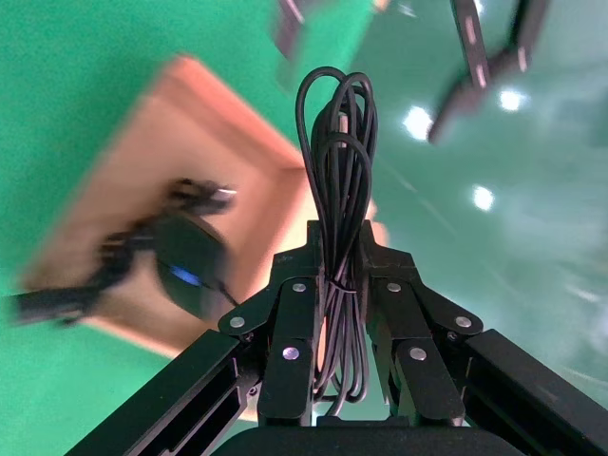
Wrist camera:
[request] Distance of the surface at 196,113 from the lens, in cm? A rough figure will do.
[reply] 42 cm
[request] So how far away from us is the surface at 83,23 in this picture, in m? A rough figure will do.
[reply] 0.35 m
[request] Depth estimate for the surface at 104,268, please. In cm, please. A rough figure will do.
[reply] 38 cm
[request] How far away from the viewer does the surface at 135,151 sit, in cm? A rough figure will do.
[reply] 39 cm
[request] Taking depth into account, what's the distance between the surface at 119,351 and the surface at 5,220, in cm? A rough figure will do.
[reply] 15 cm
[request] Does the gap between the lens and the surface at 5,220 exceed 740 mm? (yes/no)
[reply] no
